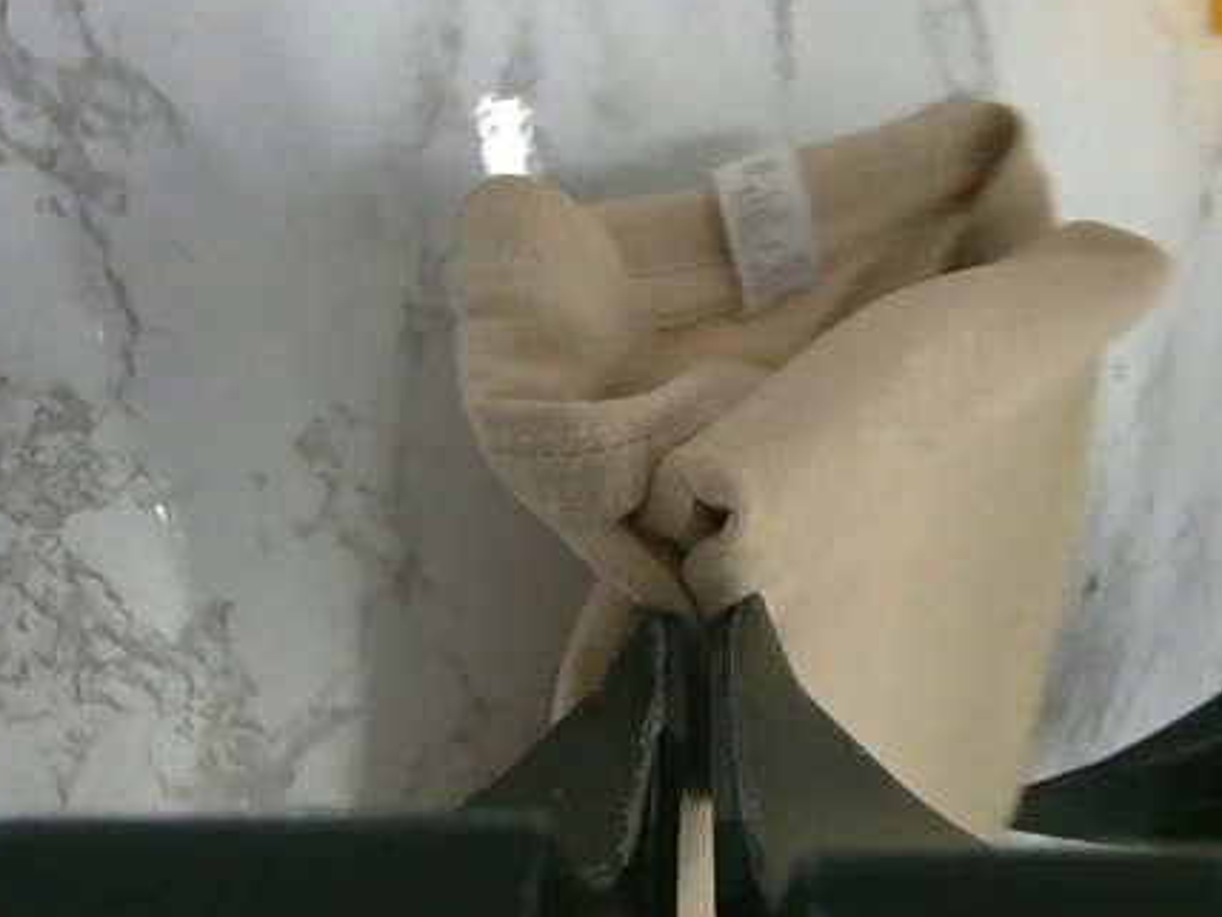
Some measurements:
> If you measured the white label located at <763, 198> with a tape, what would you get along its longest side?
0.028 m.
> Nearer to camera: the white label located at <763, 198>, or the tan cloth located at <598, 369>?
The tan cloth.
